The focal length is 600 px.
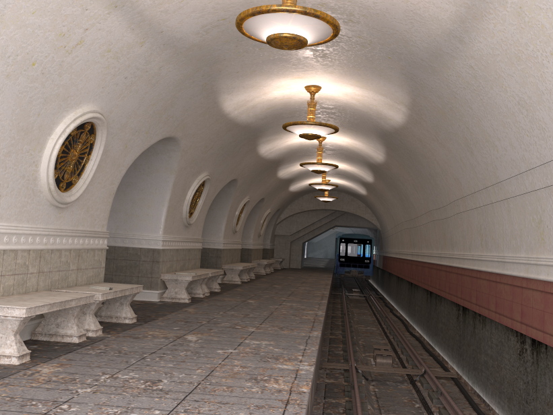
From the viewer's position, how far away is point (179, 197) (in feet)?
39.1

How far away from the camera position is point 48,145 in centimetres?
645

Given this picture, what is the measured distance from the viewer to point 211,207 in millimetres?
17226

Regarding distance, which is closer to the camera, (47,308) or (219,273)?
(47,308)

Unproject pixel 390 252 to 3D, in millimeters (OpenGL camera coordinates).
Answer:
(4912, -1958, -25712)

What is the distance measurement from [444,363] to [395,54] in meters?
7.11

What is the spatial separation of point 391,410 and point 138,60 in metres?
6.05

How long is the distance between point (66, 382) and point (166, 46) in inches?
160

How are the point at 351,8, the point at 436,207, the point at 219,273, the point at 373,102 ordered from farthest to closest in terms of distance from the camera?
the point at 219,273 > the point at 436,207 > the point at 373,102 > the point at 351,8

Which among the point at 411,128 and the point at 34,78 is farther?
the point at 411,128

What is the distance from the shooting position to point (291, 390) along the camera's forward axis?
4.95m

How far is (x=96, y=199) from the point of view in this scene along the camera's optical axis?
8107 mm

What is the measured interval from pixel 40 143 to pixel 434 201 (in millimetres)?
8911

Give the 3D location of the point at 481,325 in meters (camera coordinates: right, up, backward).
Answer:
(3.32, -1.91, -9.67)

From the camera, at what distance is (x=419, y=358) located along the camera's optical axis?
11.4 meters

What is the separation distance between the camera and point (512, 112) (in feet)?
20.9

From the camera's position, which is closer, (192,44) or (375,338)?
(192,44)

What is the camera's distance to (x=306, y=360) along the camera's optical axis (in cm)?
627

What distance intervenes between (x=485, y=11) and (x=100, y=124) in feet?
14.7

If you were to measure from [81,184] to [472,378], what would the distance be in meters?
7.07

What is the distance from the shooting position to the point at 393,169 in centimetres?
1545

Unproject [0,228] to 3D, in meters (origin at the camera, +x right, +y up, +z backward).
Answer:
(-2.70, -0.21, -5.92)

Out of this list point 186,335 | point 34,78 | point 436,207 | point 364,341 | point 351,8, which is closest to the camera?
point 34,78
